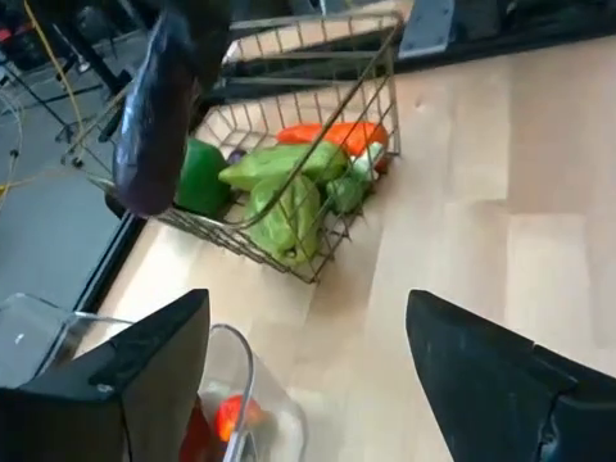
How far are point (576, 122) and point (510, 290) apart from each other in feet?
0.542

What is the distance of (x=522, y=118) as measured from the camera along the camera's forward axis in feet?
1.234

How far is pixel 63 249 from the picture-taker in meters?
2.031

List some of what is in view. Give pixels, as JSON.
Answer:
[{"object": "carrot", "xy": [338, 134]}]

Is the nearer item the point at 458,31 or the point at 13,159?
the point at 458,31

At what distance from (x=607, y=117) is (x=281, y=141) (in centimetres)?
29.0

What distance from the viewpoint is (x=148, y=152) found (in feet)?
0.750

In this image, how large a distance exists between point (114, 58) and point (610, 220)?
3731mm

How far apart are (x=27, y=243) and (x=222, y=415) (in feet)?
8.045

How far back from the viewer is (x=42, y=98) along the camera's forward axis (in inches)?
134.26

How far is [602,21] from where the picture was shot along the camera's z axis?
0.391 metres

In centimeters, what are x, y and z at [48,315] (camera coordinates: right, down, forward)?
(-27.1, 8.8, 40.9)

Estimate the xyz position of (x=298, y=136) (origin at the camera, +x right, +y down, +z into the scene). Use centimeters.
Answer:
(-1.1, -10.0, 44.2)

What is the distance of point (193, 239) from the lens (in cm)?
43.8

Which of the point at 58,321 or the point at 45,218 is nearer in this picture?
the point at 58,321

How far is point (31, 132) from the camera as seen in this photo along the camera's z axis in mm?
3128

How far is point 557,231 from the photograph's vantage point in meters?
0.303

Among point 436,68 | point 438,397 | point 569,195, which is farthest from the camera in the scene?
point 436,68
